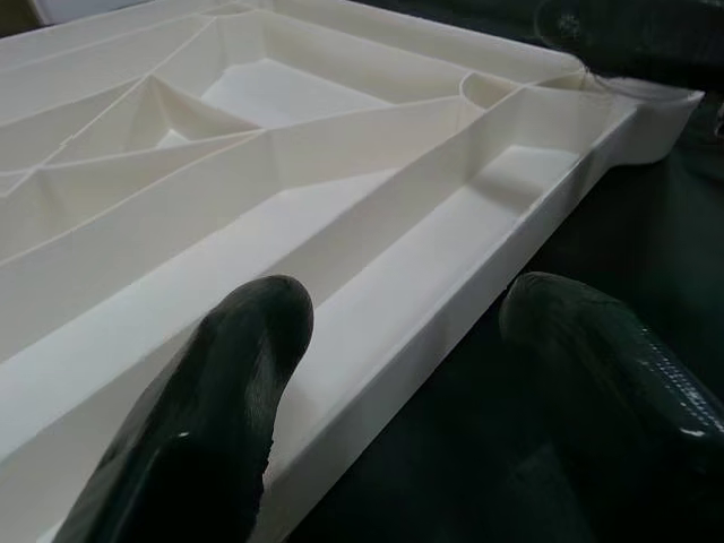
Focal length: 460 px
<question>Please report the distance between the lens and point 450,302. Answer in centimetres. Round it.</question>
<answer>approximately 13 centimetres</answer>
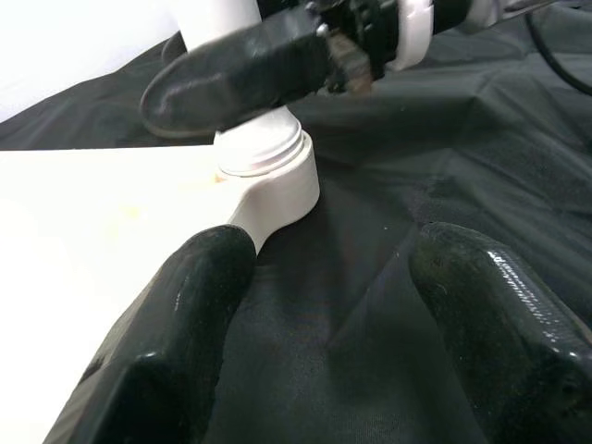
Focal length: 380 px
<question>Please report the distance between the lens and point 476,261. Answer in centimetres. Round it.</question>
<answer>approximately 7 centimetres</answer>
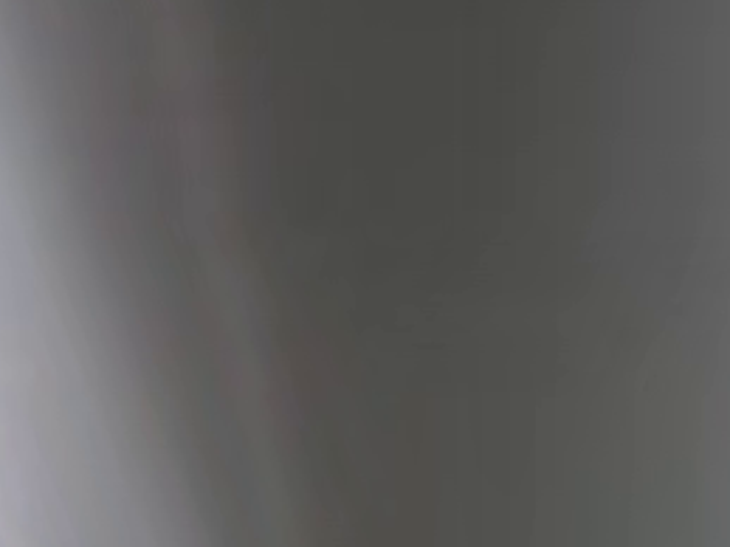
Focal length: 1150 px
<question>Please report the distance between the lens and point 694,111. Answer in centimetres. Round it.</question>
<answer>approximately 6 centimetres</answer>
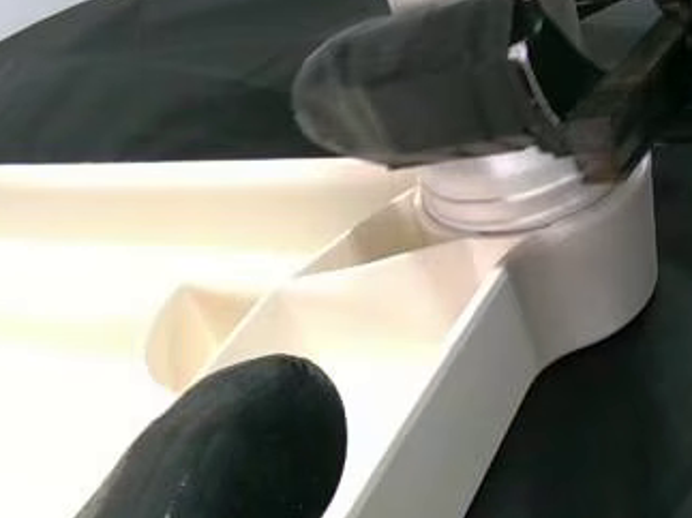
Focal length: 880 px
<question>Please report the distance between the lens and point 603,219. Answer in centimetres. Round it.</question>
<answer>approximately 18 centimetres</answer>
